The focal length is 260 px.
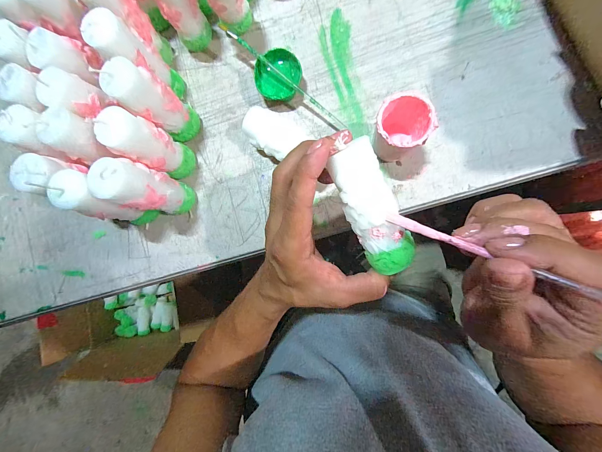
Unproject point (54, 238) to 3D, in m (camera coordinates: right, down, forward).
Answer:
(-0.334, 0.017, 0.352)

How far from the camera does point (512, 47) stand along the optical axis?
28.6cm

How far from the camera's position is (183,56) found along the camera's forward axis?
0.34 m

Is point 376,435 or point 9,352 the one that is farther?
point 9,352

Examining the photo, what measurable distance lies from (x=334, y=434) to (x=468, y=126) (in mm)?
327

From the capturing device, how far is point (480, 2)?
0.964ft

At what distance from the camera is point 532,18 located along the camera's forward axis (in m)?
0.29

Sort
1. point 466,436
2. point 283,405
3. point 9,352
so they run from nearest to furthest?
point 466,436, point 283,405, point 9,352

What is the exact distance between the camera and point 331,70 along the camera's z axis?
0.31m

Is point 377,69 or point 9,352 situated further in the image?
point 9,352

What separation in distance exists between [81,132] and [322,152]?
0.24 m

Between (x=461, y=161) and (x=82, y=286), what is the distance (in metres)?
0.49

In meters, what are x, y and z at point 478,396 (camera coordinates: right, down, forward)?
(0.157, 0.151, 0.230)

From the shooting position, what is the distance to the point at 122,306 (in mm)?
1060

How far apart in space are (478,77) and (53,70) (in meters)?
0.43

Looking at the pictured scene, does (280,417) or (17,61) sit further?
(17,61)

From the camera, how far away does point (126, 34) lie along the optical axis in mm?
249

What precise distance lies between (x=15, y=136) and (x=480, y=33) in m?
0.49

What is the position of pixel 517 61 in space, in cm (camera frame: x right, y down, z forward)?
(23.8, -18.1, 28.5)

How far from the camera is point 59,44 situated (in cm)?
25.0

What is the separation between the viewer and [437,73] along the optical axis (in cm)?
29.5

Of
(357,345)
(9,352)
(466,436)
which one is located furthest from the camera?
(9,352)

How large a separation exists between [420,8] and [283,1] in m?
0.17
